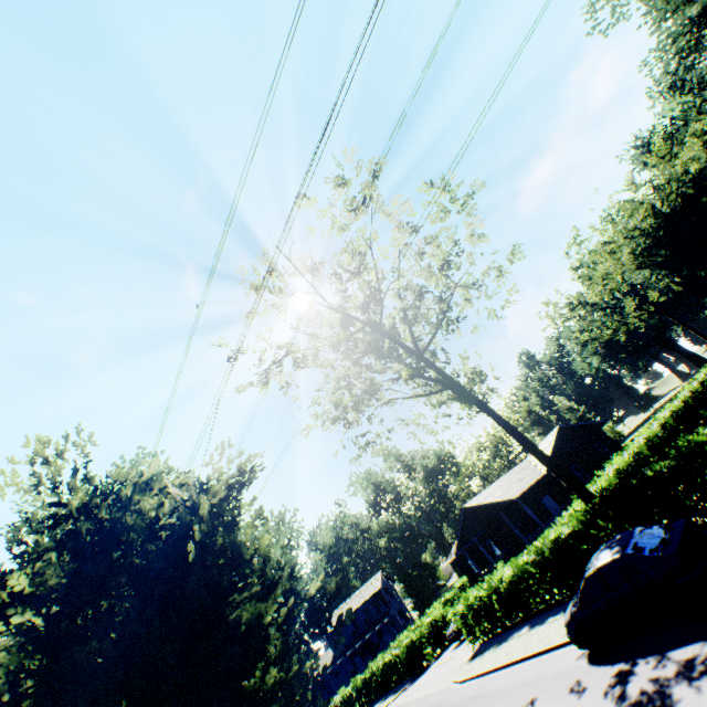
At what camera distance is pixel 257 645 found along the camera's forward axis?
11.2 ft

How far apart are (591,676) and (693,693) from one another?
369 centimetres

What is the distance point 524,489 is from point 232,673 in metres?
28.7

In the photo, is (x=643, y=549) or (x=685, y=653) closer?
(x=685, y=653)

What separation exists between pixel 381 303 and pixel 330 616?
58.2ft

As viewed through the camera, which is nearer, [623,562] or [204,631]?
[204,631]

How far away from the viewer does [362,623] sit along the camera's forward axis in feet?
167

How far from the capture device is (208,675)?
10.1 ft

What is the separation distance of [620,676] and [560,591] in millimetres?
8874

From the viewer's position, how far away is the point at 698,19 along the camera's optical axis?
3097cm

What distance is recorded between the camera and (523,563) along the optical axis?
1723cm

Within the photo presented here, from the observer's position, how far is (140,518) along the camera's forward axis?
13.4 ft

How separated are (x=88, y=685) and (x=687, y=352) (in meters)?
99.7

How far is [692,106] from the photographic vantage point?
44.5m

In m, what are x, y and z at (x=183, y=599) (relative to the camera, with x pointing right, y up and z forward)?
(-1.79, -2.59, 3.72)

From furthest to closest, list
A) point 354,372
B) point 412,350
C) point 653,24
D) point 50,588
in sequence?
point 653,24, point 354,372, point 412,350, point 50,588

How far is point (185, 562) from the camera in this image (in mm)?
3918

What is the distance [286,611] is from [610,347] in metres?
93.6

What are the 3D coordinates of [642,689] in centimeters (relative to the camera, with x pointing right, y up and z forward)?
(588, -684, 719)

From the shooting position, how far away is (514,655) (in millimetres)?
14359

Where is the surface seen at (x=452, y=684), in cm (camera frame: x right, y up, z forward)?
(504, -1688, 1803)

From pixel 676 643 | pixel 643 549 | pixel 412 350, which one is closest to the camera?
pixel 676 643
